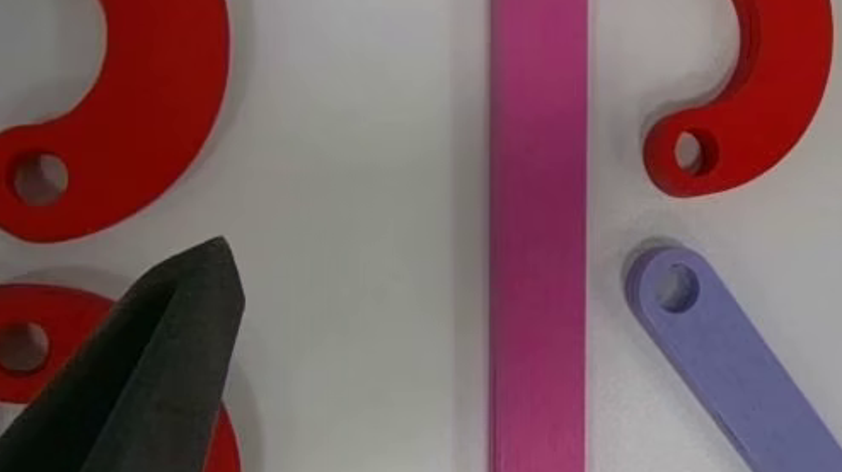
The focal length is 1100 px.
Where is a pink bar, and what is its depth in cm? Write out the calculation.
Location: (536, 58)
Opposite edges: (491, 242), (583, 242)
Apparent size = 583 - 491 = 92 px
Actual size ≈ 1.8 cm
Depth = focal length × actual size / apparent size = 1100 × 1.8 / 92 = 21.5 cm
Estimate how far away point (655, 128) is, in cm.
22.8
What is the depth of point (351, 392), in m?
0.212
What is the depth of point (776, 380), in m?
0.237
